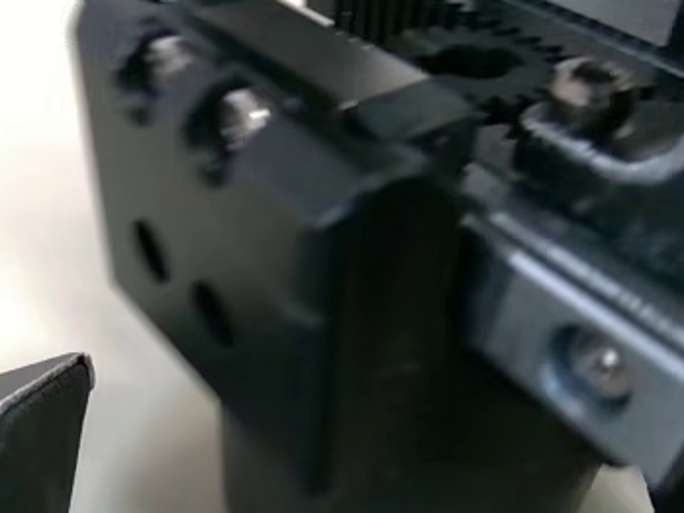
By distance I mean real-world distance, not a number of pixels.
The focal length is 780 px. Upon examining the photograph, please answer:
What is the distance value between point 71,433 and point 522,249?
0.191 feet

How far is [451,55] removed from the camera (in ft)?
0.224

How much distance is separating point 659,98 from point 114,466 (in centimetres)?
7.6

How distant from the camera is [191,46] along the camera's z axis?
0.056m

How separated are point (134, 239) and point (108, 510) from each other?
4.6cm

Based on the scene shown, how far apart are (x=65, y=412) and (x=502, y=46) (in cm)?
5.9

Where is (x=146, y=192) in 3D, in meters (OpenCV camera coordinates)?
(-0.016, -0.005, 0.061)

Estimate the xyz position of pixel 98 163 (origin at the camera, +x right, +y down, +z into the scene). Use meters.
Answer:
(-0.021, -0.008, 0.065)

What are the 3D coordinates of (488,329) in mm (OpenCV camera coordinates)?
(10, 5, 53)

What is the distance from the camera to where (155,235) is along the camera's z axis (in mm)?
61

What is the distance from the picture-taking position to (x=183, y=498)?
0.096 m

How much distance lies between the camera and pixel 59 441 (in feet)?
0.264

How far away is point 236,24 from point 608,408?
0.037 meters

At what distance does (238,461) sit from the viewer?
85mm

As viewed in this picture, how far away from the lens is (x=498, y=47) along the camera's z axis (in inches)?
2.72

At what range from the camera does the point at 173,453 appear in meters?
0.100

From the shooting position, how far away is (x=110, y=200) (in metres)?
0.065

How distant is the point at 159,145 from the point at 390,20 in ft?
0.115
